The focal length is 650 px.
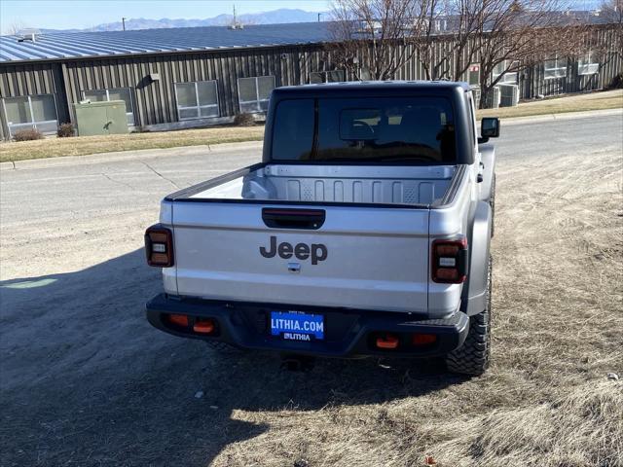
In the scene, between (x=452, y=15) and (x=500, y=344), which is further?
(x=452, y=15)

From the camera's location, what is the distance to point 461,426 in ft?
13.2

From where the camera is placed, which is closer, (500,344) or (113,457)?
(113,457)

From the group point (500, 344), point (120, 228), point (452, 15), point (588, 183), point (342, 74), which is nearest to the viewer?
point (500, 344)

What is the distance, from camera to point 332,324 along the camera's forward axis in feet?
12.9

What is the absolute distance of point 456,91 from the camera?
201 inches

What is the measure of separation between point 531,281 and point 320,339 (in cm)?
337

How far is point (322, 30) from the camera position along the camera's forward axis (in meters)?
35.8

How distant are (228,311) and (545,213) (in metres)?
6.44

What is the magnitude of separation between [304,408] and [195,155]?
12.9 metres

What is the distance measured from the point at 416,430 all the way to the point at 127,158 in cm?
1383

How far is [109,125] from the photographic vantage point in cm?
2456

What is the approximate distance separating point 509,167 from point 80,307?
29.9ft

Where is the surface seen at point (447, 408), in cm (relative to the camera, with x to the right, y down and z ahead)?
(90, 115, 428)

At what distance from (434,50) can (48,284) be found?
25.3 meters

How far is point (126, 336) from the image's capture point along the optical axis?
18.5ft

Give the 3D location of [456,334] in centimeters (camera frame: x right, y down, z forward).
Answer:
(82, 57, 370)

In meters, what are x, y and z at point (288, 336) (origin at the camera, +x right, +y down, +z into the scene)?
(-0.14, 0.64, 4.02)

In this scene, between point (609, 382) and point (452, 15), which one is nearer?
point (609, 382)

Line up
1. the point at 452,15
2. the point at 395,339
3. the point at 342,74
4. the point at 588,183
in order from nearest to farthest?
the point at 395,339 → the point at 588,183 → the point at 452,15 → the point at 342,74

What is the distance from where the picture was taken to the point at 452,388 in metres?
4.54

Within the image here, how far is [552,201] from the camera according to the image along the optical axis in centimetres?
986

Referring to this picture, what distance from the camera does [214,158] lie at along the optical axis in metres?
15.8
